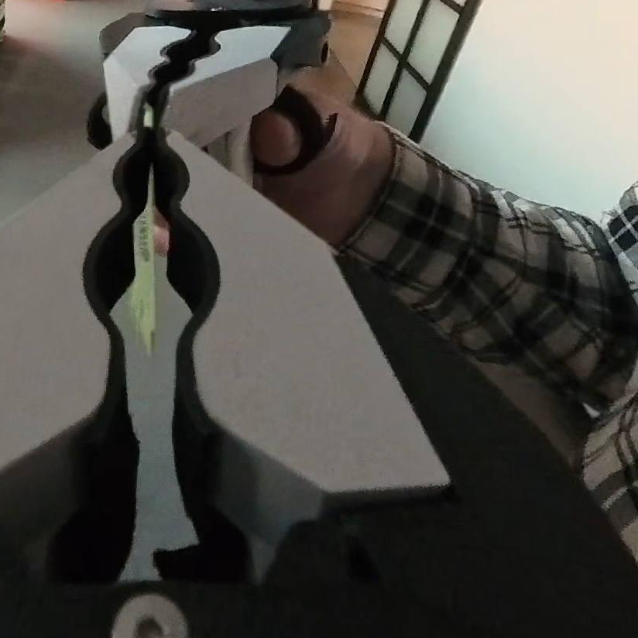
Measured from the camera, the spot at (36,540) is 7 cm away.
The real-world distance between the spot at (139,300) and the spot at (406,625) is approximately 13 cm.
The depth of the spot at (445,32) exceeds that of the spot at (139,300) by 300 cm.
